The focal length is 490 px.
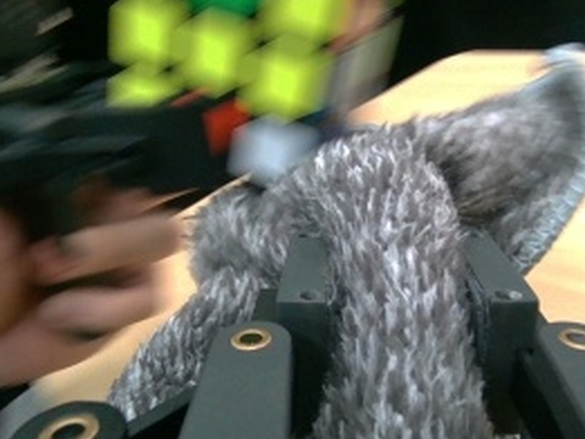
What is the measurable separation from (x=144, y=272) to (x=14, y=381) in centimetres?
8.1

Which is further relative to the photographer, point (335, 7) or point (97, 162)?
point (97, 162)

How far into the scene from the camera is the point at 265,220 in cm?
10.2

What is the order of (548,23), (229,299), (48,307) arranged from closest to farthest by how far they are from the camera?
(229,299), (48,307), (548,23)

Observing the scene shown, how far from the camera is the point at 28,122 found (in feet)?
0.48

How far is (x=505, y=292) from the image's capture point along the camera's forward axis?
7.2 cm

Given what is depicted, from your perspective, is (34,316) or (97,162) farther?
(34,316)

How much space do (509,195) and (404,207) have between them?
0.117 feet

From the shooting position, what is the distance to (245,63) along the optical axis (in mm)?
125

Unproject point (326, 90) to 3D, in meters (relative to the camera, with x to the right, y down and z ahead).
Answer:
(0.009, -0.034, 0.128)

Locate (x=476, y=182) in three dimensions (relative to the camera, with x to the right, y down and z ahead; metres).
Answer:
(0.038, -0.008, 0.097)

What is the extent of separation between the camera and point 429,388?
66 millimetres

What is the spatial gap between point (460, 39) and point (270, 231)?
136.0cm

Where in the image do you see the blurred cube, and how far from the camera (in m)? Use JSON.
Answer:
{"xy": [234, 32], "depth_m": 0.122}

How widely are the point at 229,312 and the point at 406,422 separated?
0.04 metres

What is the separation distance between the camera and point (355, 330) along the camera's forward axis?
0.07 metres

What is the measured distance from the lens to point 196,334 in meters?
0.10

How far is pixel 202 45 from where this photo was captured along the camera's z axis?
0.414 ft
